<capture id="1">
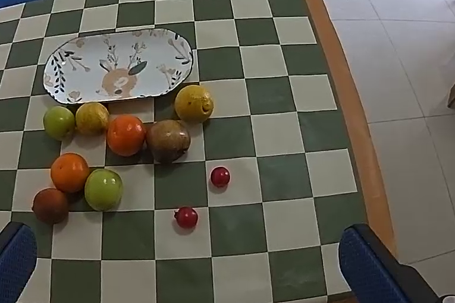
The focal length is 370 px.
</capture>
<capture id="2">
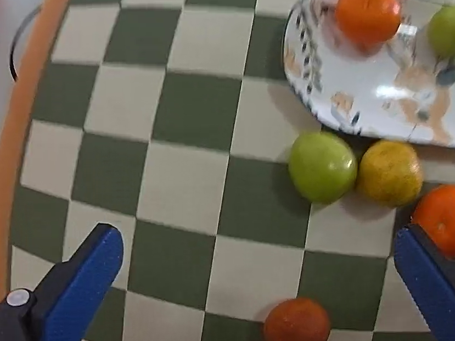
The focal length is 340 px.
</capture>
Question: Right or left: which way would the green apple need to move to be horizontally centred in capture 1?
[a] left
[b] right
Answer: [b]

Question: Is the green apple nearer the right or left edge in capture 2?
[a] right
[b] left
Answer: [a]

